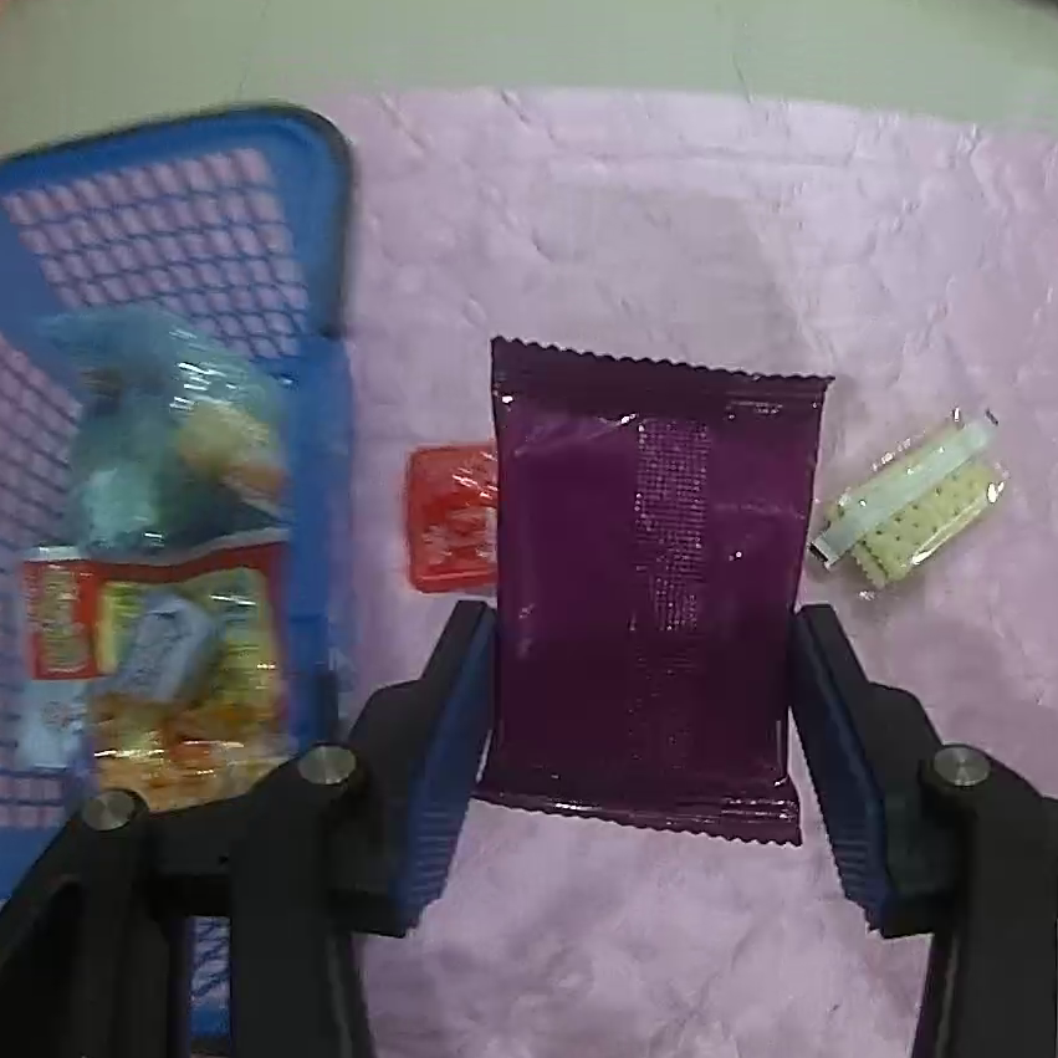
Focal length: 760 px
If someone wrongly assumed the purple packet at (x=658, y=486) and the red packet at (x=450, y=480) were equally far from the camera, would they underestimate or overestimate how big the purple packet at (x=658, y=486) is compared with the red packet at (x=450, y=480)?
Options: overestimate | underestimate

overestimate

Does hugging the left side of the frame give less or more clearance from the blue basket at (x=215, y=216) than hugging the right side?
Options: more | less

less

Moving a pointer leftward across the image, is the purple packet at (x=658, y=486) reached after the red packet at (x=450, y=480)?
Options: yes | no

no

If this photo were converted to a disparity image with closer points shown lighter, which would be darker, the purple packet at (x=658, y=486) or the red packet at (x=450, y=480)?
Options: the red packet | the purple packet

the red packet

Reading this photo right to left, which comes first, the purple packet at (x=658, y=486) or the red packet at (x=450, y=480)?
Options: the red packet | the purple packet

the purple packet

